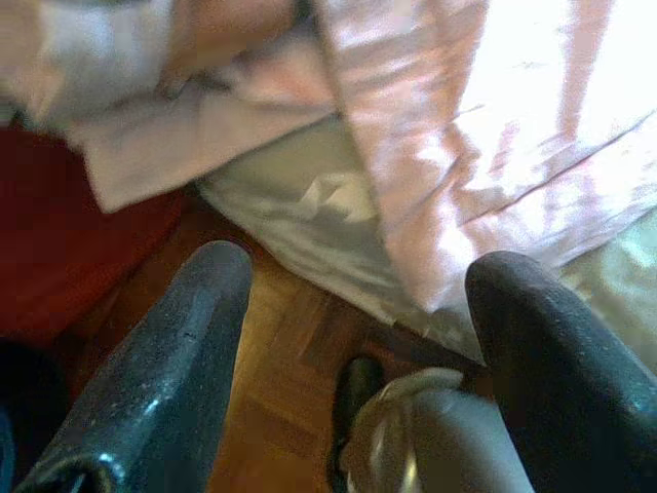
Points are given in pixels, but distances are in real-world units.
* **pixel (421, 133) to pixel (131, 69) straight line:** 5.5 in.
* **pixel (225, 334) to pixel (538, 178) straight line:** 7.7 in.
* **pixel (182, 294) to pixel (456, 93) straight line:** 7.1 in.
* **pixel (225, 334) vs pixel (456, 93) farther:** Pixel (456, 93).
